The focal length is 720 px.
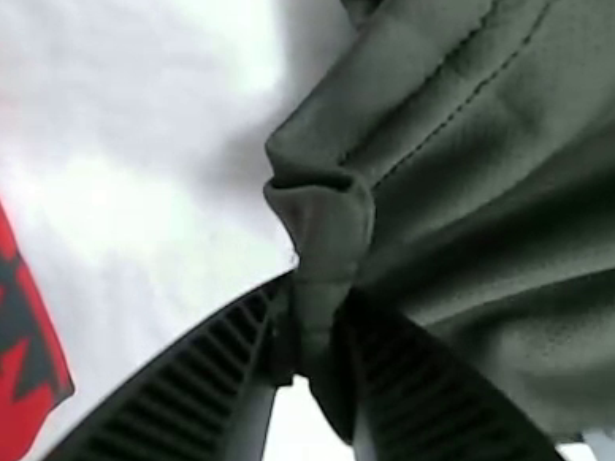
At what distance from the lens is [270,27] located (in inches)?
4.50

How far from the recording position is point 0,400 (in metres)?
0.136

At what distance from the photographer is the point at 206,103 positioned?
123 mm

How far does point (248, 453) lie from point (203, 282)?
5.3 centimetres

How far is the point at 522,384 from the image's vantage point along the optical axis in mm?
159

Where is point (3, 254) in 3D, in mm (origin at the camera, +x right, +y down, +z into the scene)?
(-53, 4, 129)

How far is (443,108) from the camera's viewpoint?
11.6 centimetres

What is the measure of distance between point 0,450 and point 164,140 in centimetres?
6.7

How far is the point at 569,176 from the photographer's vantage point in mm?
131

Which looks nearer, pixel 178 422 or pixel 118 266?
pixel 178 422

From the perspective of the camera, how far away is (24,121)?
0.125 meters

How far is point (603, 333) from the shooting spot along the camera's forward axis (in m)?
0.149

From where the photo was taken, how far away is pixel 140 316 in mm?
157

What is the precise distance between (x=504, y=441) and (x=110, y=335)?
0.098m

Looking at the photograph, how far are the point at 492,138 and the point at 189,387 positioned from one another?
6.3 centimetres

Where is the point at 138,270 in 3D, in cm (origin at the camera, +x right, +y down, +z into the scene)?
(-3.4, 0.8, 14.9)

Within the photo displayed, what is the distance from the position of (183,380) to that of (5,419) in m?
0.055

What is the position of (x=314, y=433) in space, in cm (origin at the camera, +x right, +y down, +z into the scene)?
(0.2, 5.1, 18.7)

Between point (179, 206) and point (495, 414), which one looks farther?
point (179, 206)

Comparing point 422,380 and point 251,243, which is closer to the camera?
point 422,380

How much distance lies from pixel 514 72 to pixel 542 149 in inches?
0.66
